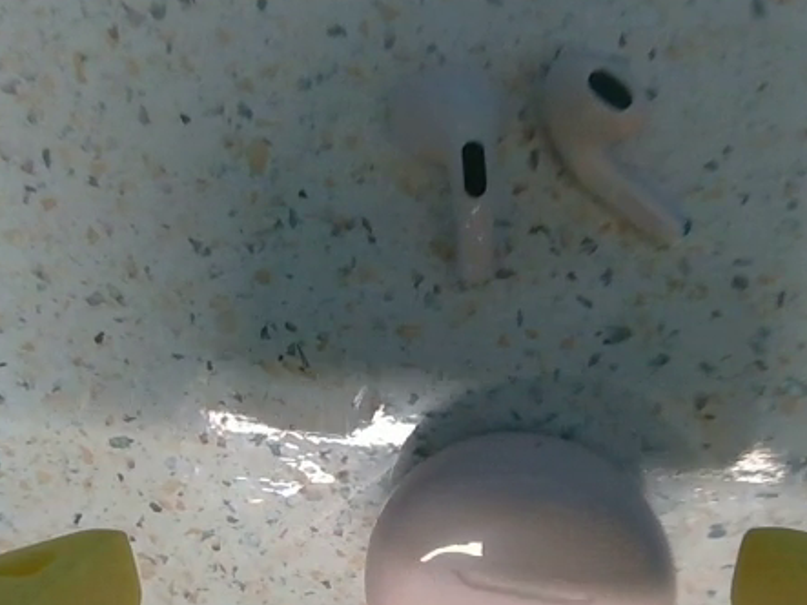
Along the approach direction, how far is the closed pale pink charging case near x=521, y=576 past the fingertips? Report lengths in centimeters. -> 1.0 centimeters
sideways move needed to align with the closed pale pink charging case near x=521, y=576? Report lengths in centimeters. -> 1.3 centimeters to the right
